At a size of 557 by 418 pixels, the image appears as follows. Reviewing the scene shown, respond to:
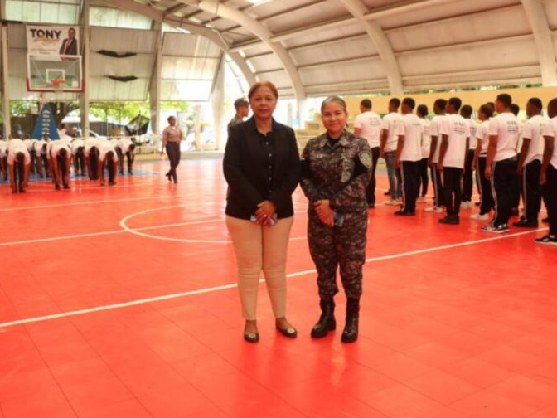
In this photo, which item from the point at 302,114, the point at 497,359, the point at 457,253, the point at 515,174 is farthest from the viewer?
the point at 302,114

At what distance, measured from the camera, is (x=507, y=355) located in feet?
11.7

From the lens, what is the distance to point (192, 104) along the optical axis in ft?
114

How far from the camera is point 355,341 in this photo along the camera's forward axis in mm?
3805

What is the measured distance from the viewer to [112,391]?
306 centimetres

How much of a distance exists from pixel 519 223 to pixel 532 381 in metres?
5.15

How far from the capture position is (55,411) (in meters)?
2.84

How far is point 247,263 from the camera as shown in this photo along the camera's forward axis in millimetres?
3697

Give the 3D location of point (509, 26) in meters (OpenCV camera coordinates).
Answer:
(7.20, -5.68, 17.92)

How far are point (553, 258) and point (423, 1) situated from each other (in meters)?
14.0

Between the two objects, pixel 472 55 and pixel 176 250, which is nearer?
pixel 176 250

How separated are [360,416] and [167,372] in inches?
46.1

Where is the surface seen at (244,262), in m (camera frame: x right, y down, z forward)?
(-0.22, 0.35, 3.70)

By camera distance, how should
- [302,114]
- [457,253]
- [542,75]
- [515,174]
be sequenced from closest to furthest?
[457,253] → [515,174] → [542,75] → [302,114]

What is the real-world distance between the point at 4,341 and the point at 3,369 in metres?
0.50

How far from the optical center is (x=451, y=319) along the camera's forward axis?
4226 mm

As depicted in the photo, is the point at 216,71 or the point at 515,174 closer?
the point at 515,174

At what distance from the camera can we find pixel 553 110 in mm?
6912

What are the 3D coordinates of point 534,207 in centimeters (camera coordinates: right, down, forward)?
(344, -2, 773)

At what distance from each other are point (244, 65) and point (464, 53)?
13.4 m

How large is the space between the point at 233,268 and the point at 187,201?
17.3 ft

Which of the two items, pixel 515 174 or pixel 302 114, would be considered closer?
pixel 515 174

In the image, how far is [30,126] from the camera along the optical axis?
82.0 feet
